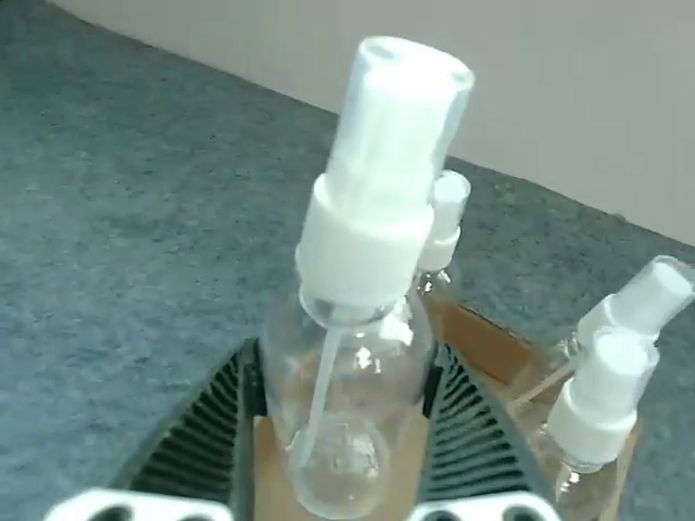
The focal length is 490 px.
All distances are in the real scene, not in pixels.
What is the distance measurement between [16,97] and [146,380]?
336mm

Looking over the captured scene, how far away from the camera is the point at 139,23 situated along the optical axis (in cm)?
52.4

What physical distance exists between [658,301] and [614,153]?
0.857 feet

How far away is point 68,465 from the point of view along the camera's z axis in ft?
0.806

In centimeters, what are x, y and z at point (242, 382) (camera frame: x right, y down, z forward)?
(-2.4, 2.6, 10.4)

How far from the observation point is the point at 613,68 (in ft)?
1.138

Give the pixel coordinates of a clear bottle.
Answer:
(345, 434)

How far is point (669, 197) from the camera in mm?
380

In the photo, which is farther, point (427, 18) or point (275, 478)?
point (427, 18)

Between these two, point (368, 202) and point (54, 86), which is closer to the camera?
point (368, 202)

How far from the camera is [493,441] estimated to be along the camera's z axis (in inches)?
3.48

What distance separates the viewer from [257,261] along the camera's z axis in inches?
13.48

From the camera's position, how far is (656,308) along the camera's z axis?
160 millimetres

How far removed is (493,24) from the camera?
36.4cm

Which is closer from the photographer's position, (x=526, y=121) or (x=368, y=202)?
(x=368, y=202)

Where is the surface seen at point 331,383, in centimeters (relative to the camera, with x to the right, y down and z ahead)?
(-0.6, 2.7, 10.6)

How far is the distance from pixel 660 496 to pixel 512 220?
0.208 metres

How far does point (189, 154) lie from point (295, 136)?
0.093m
